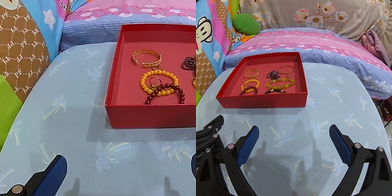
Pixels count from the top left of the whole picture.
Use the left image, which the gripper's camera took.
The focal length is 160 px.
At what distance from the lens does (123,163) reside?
176 mm

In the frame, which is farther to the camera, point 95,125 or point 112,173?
point 95,125

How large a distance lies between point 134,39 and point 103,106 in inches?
7.79

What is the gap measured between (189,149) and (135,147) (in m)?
0.069

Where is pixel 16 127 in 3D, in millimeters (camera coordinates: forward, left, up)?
(256, 148, -49)

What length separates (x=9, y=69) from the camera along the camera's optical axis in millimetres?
273

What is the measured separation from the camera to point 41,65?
1.161ft

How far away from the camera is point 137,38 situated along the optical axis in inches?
13.67

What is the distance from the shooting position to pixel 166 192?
138mm

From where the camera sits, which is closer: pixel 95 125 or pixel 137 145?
pixel 137 145

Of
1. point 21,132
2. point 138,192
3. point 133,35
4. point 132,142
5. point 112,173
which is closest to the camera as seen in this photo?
point 138,192

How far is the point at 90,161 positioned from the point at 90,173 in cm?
1.5

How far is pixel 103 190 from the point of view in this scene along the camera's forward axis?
15.9 centimetres

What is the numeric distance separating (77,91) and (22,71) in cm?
12.7

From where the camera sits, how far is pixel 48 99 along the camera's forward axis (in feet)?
0.937

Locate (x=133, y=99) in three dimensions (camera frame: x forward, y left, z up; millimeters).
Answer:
(239, -54, -2)

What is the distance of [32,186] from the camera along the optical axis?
0.069m
